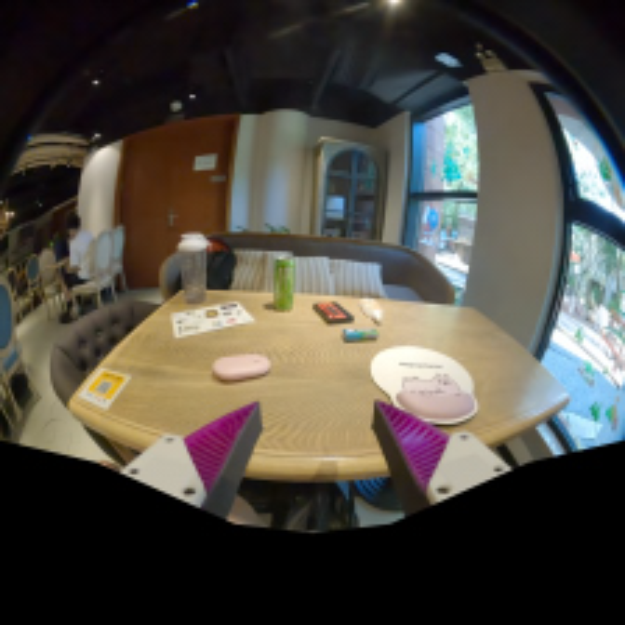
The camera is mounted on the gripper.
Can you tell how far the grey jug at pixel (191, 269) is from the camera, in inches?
26.2in.
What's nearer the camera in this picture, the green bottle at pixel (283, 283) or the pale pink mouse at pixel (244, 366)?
The pale pink mouse.
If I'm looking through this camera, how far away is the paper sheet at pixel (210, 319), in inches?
24.6in.
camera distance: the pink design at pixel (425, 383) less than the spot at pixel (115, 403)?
No.
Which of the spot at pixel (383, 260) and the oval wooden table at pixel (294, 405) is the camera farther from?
The spot at pixel (383, 260).
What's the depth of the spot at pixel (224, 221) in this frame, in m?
2.966m.
